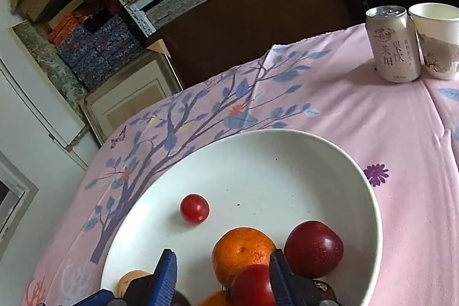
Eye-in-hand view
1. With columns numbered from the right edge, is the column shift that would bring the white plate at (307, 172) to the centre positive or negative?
Positive.
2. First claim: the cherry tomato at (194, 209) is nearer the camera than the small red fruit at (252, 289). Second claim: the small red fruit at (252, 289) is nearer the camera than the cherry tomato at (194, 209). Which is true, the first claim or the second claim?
The second claim.
